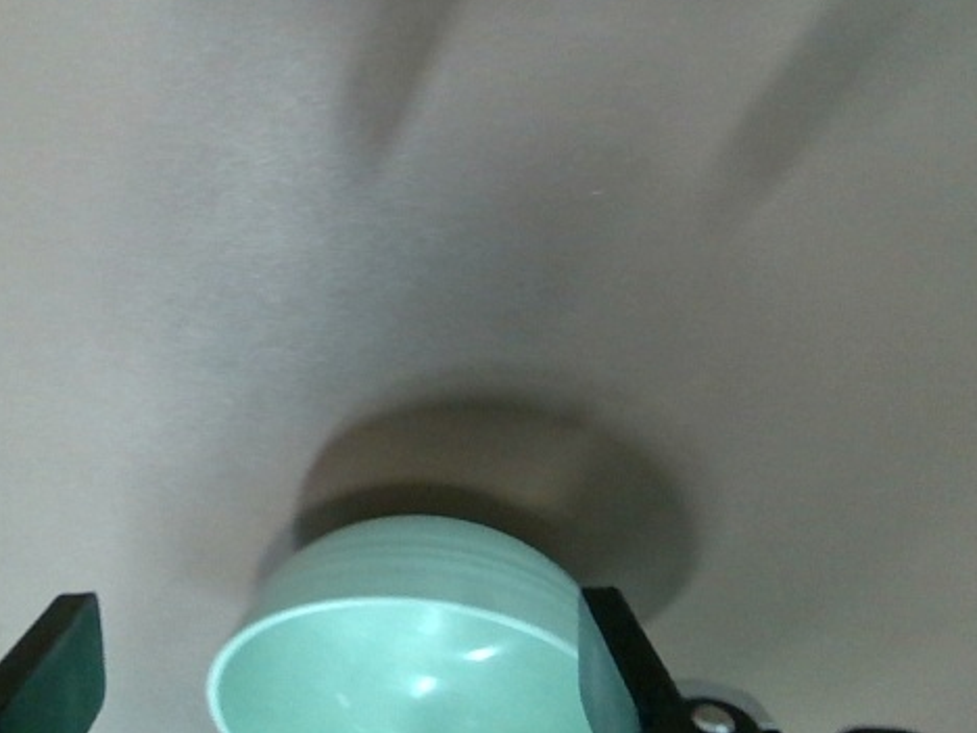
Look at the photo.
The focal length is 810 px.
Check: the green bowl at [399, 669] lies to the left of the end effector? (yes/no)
No.
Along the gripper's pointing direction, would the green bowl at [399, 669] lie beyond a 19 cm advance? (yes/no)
No.
